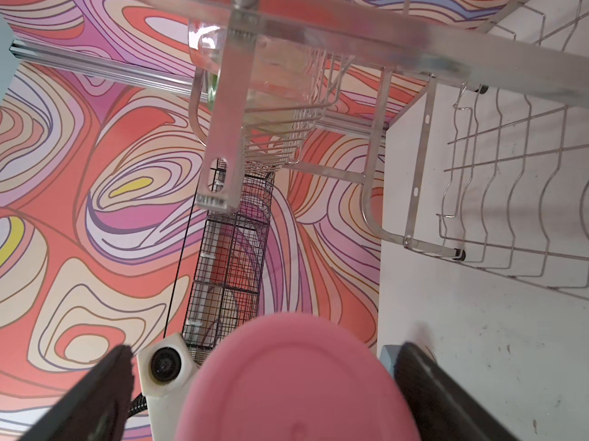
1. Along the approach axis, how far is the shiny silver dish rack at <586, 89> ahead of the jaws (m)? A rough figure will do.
0.05
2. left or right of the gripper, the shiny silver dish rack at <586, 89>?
right
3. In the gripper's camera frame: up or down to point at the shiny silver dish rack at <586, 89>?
up
